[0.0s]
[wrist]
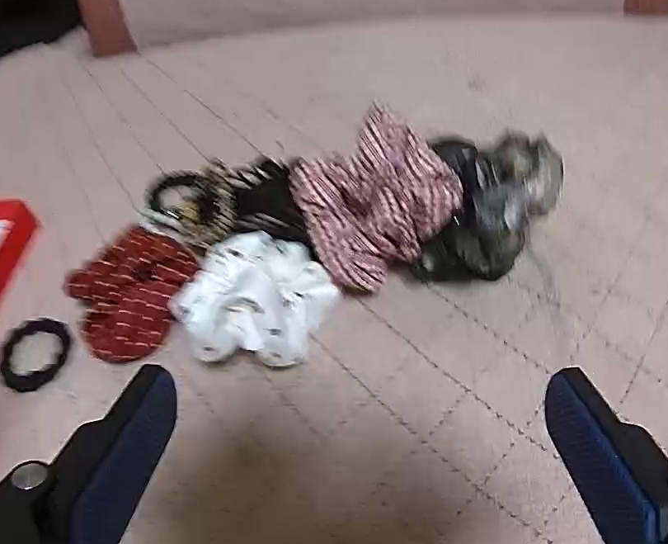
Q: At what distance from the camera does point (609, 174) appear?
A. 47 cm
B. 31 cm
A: B
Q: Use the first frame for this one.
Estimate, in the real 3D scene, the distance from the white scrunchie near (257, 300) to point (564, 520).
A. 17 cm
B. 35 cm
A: A
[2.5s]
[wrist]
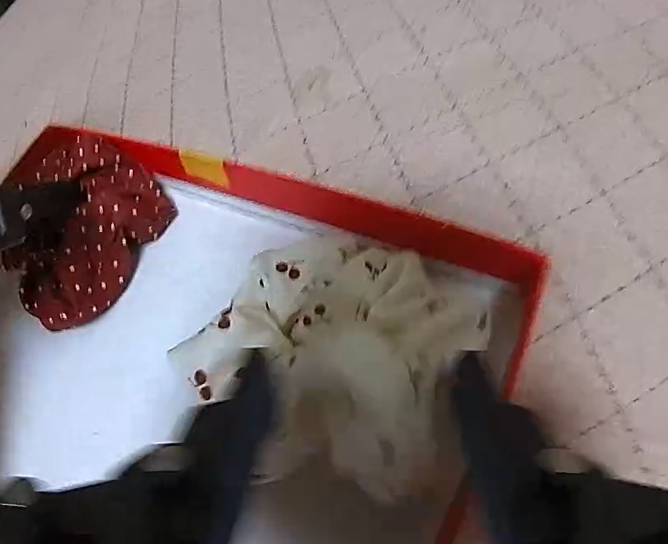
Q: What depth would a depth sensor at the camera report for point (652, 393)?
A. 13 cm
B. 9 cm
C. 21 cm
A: A
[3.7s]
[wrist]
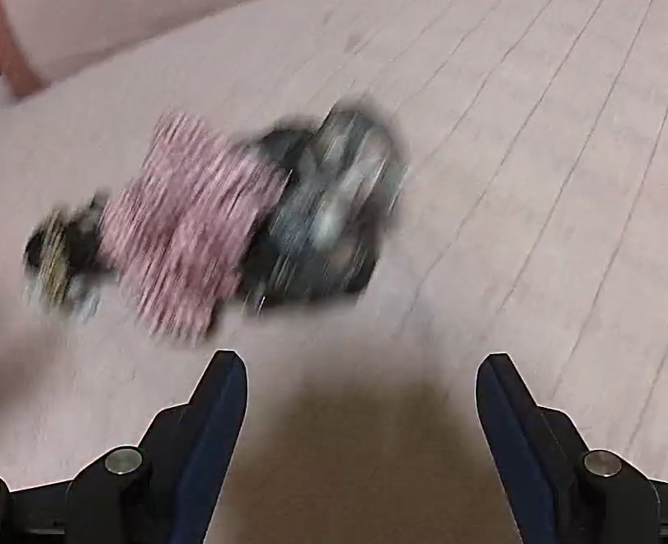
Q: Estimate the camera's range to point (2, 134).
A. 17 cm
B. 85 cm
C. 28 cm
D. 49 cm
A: D
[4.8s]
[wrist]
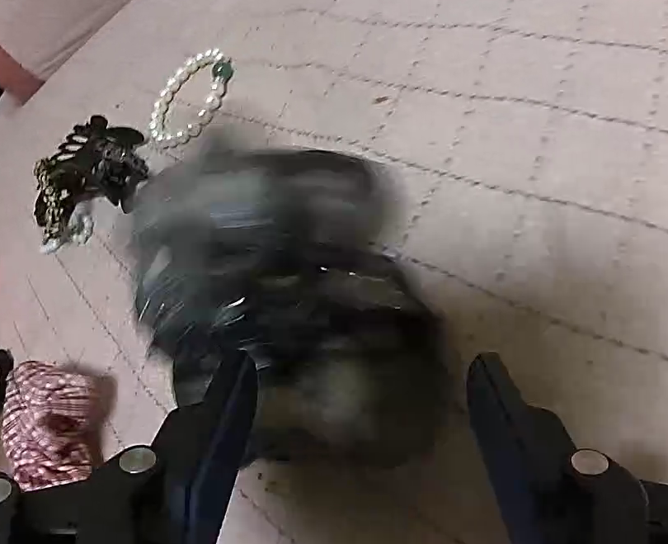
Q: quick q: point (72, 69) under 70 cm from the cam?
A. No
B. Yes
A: B
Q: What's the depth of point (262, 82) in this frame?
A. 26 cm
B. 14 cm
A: A
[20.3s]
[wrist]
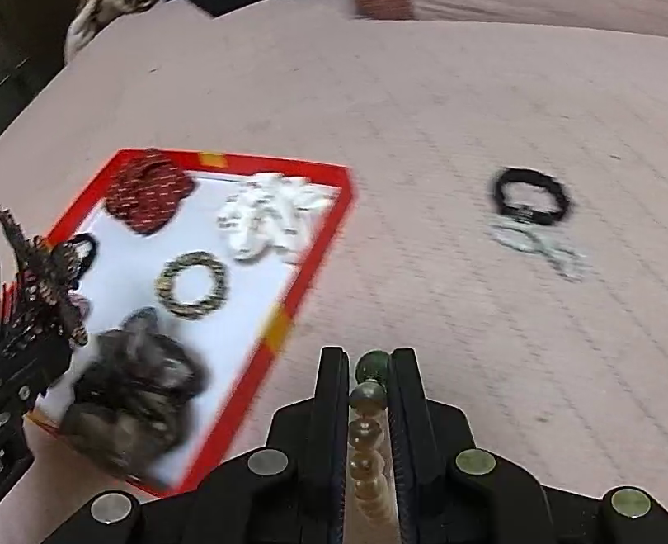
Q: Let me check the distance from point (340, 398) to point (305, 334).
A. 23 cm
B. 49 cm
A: A
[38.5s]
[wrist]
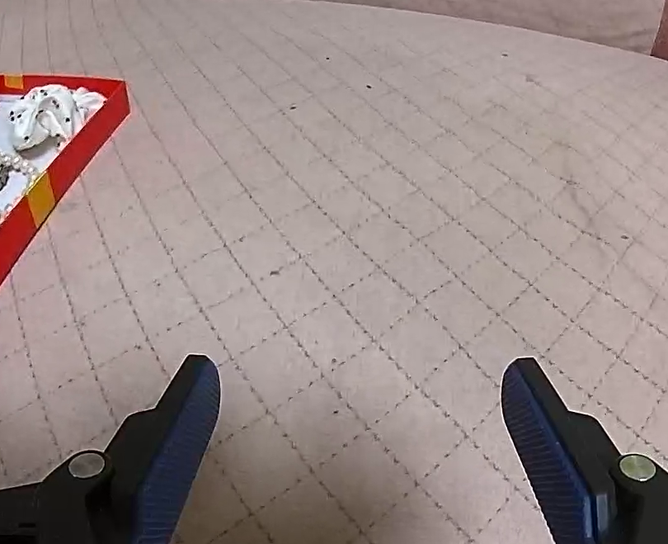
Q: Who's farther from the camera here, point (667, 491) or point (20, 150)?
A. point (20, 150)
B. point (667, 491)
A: A
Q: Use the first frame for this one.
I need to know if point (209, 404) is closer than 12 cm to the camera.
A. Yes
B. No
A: B
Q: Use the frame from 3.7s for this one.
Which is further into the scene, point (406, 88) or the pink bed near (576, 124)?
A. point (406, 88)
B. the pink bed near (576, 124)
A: A
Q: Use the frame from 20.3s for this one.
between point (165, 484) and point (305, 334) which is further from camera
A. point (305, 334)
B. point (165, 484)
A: A
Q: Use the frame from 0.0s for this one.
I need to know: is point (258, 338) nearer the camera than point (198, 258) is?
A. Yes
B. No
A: A
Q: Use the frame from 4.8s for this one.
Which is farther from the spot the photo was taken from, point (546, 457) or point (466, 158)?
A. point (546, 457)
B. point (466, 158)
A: B
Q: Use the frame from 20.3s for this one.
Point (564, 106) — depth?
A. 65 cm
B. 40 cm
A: B
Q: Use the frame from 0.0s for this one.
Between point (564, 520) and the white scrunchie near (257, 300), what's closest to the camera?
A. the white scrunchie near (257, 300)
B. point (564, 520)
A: B
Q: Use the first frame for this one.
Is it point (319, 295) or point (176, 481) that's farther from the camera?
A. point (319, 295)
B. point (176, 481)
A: A
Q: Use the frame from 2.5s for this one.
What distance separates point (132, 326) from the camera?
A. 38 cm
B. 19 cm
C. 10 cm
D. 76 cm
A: B
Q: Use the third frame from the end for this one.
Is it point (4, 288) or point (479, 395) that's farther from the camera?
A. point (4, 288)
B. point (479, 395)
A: A
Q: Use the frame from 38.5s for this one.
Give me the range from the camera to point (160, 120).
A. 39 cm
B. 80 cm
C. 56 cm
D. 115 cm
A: A
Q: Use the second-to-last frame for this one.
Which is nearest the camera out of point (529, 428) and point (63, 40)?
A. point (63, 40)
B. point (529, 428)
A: B
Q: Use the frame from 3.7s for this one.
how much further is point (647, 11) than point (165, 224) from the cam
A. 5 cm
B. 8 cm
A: A
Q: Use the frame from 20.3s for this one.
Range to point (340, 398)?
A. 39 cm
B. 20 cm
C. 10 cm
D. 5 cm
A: C
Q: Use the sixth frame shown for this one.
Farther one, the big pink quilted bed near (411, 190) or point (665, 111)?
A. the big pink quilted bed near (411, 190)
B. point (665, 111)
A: B
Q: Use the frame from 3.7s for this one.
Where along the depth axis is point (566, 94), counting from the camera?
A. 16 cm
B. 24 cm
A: B
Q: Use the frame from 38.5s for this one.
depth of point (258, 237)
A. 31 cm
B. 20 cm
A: A
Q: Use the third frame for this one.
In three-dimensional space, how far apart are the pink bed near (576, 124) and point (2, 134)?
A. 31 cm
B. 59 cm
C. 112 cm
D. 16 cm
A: B
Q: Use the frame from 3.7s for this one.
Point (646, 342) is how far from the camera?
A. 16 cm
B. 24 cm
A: A
